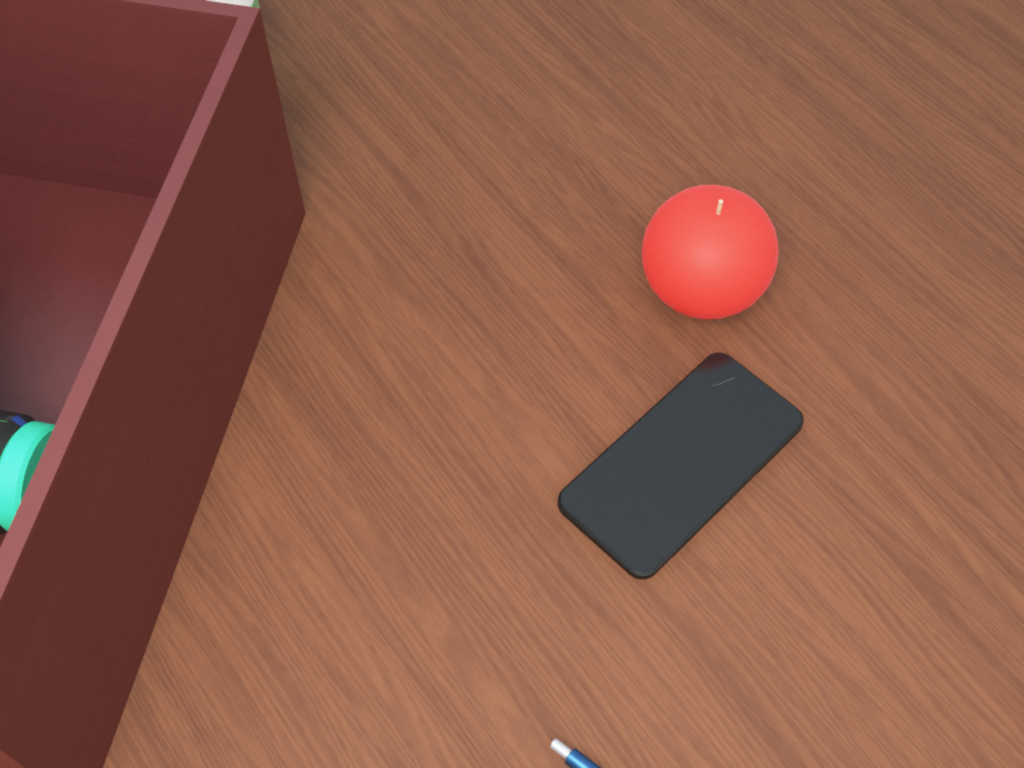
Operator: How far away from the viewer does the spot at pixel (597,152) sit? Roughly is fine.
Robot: Its depth is about 826 mm.
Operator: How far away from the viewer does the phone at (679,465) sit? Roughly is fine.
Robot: Its depth is about 696 mm.
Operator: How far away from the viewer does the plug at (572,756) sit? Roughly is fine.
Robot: Its depth is about 611 mm.
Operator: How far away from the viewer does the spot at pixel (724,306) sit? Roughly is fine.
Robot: Its depth is about 716 mm.
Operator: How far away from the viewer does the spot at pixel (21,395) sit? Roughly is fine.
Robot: Its depth is about 725 mm.
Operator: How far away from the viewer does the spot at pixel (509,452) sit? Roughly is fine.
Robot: Its depth is about 709 mm.
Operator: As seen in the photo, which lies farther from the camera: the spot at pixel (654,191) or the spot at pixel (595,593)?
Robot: Probably the spot at pixel (654,191).
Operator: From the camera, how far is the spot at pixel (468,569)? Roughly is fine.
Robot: Its depth is about 672 mm.
